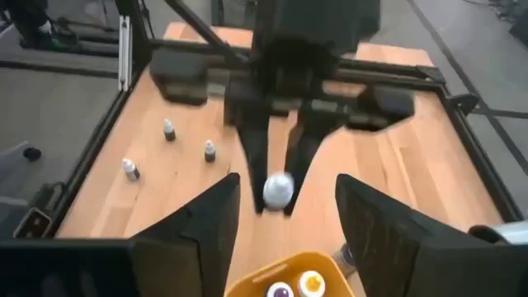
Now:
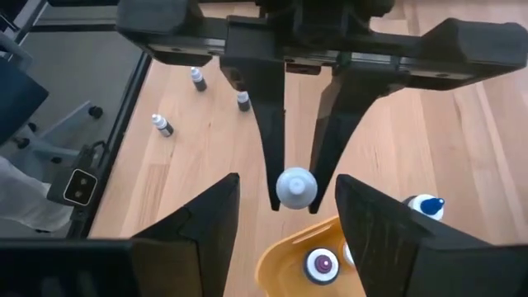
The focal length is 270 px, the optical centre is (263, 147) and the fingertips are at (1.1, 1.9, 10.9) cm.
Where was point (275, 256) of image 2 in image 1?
[237, 294]
